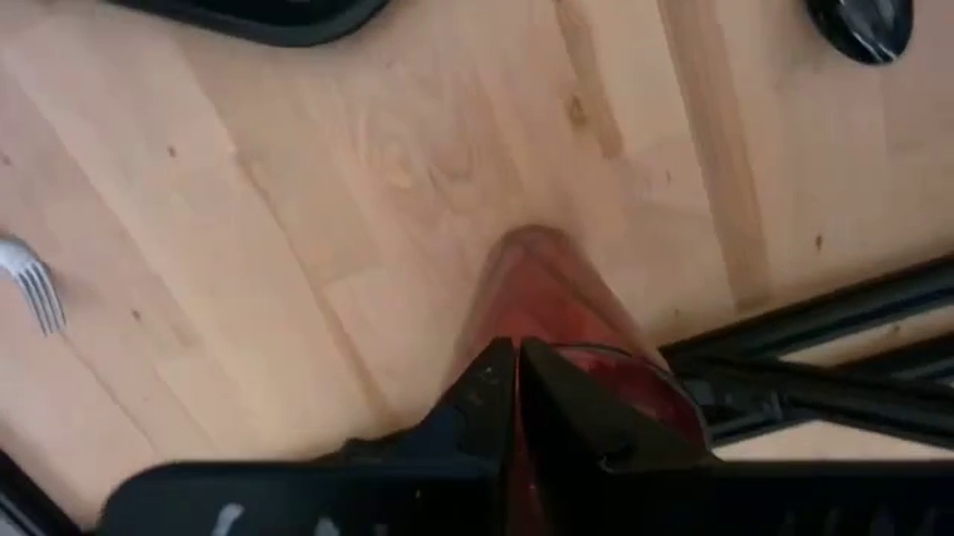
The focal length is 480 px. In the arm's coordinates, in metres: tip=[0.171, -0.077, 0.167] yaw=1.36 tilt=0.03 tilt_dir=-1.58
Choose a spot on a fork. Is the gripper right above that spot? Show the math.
Fork: at (21, 262)
Spot straight below the gripper: (509, 199)
Offset right in the picture ≈ -0.306 m
Offset up in the picture ≈ -0.042 m
Picture right, in the arm's axes = (cos(yaw), sin(yaw)) = (cos(1.36), sin(1.36)) = (0.209, 0.978)
Picture up, in the arm's axes = (-sin(yaw), cos(yaw)) = (-0.978, 0.209)
Move = offset right × picture right + offset up × picture up = -0.306 × (0.209, 0.978) + (-0.042) × (-0.978, 0.209) = (-0.023, -0.308) m
Goal = tip + move = (0.171, -0.077) + (-0.023, -0.308) = (0.148, -0.385) m
Length of the move = √((-0.023)² + (-0.308)²) = 0.309 m
Lined up (within 0.02 m)? 0.309 ≥ 0.02, so no
